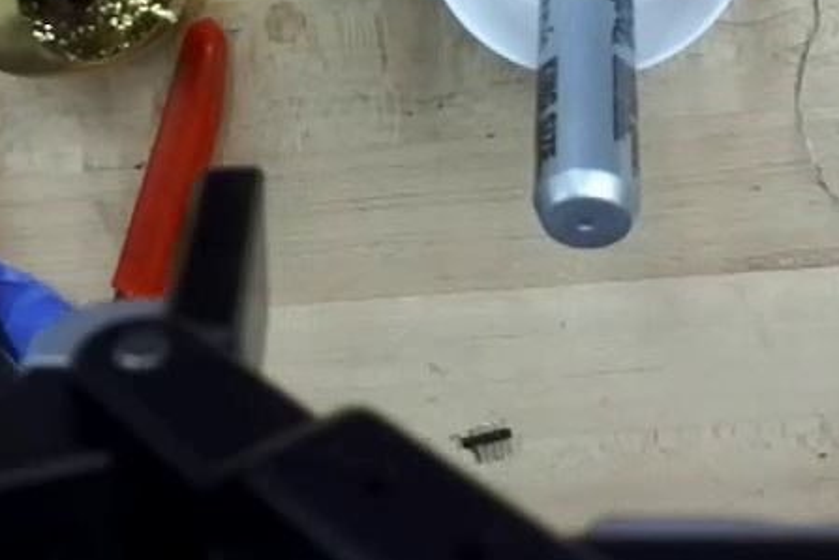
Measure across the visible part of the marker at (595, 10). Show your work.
Actual size ≈ 1.9 cm
Endpoints: (539, 10), (631, 10)
Size in the image = 631 - 539 = 92 px
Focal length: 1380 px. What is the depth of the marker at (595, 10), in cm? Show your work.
Depth = focal length × actual size / size in the image = 1380 × 1.9 / 92 = 28.5 cm
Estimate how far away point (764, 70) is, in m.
0.381
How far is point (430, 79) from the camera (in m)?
0.394
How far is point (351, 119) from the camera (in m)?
0.399
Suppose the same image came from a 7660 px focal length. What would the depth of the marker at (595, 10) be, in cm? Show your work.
Depth = focal length × actual size / size in the image = 7660 × 1.9 / 92 = 158.2 cm
